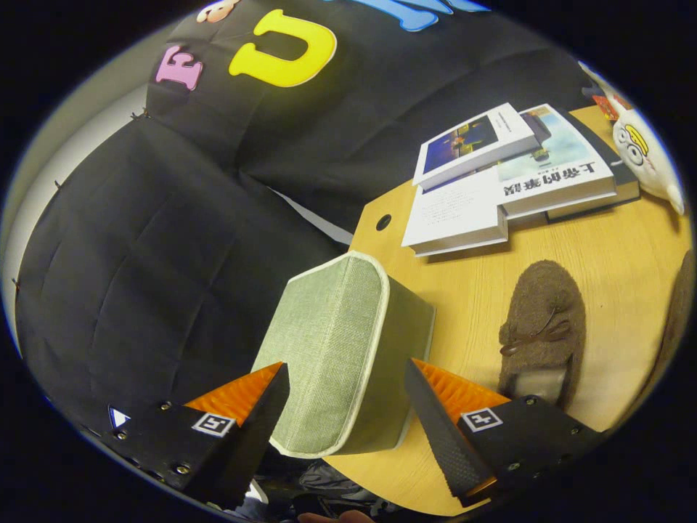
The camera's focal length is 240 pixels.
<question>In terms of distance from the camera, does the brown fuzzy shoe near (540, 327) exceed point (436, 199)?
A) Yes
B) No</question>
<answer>B</answer>
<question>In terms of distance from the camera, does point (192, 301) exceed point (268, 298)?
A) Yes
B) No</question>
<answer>B</answer>
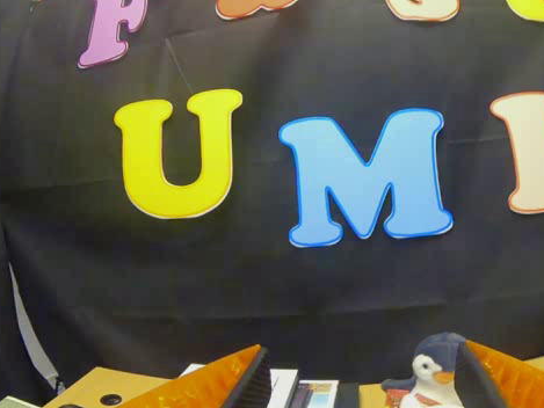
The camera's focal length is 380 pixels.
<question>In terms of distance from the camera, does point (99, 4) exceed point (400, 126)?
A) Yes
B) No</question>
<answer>A</answer>
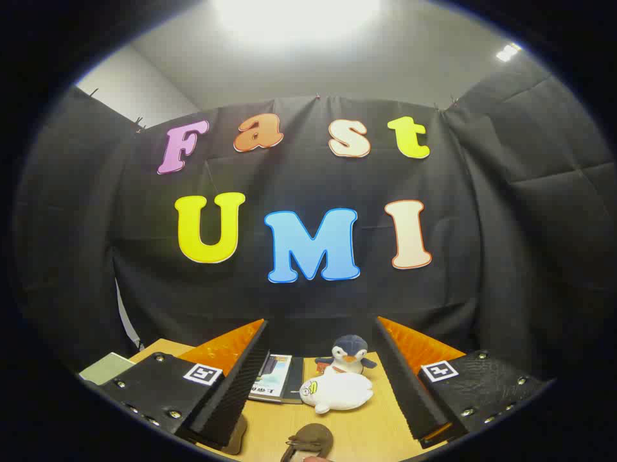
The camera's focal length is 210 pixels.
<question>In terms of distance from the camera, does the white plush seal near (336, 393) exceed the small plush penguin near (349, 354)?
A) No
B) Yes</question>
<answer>A</answer>
